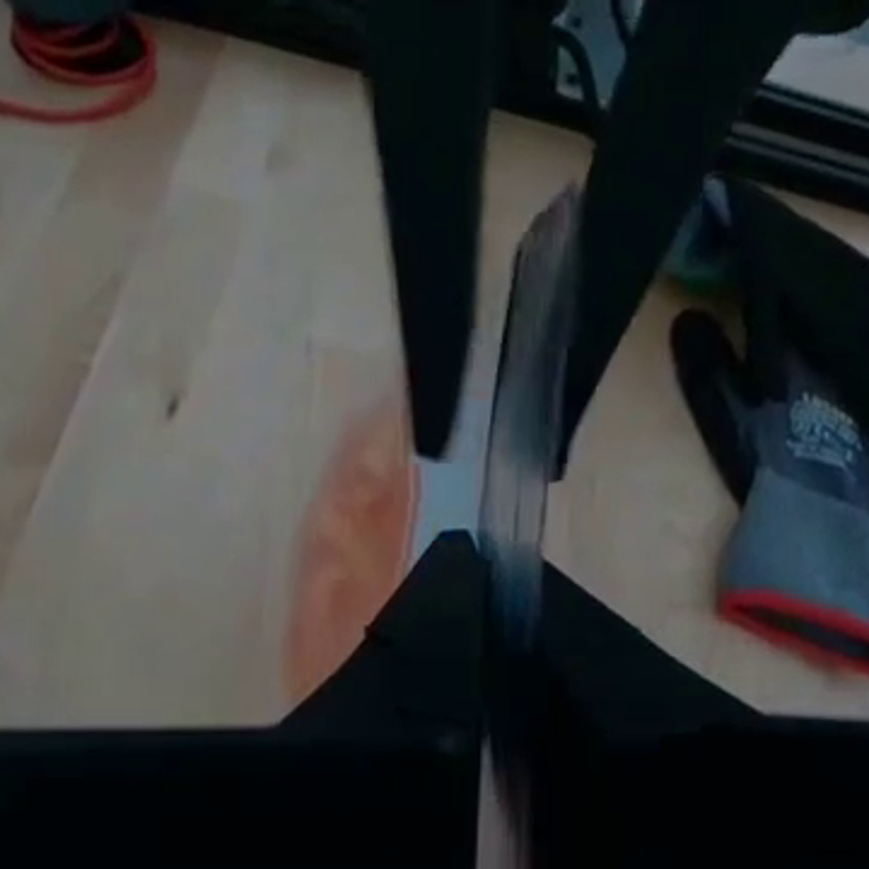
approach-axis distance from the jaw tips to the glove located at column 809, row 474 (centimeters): 24.0
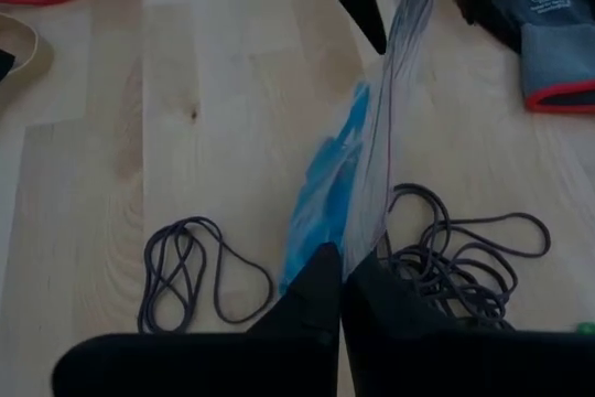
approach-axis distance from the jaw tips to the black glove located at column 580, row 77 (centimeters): 16.7
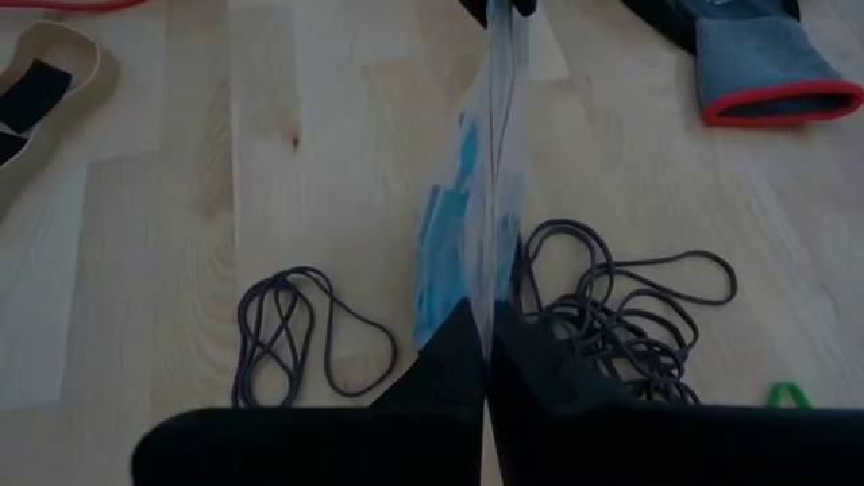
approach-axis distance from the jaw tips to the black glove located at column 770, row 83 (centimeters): 16.8
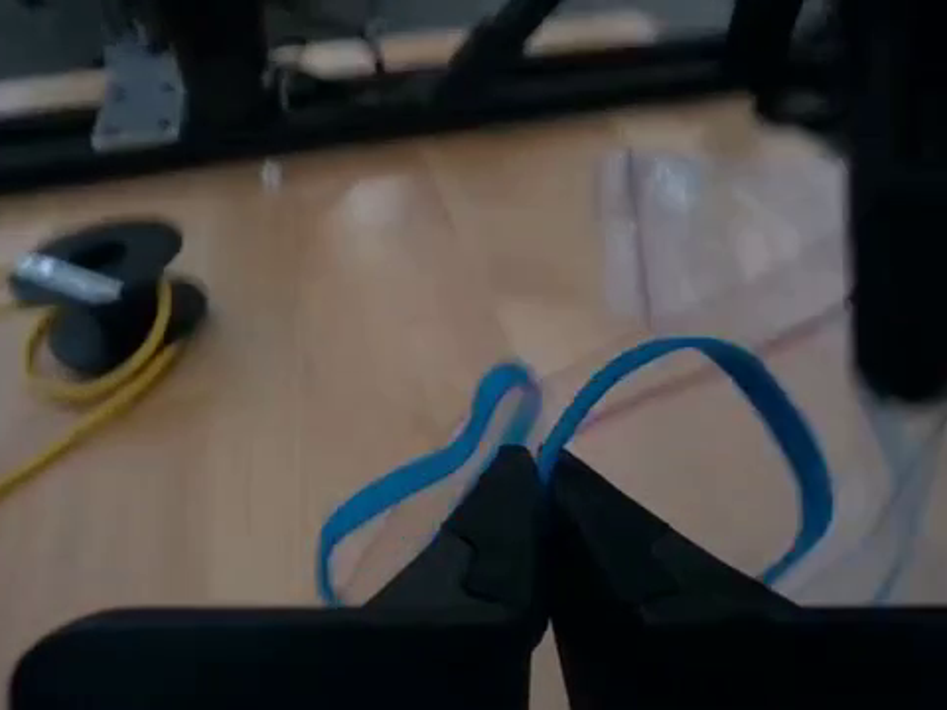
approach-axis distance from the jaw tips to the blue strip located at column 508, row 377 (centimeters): 15.3
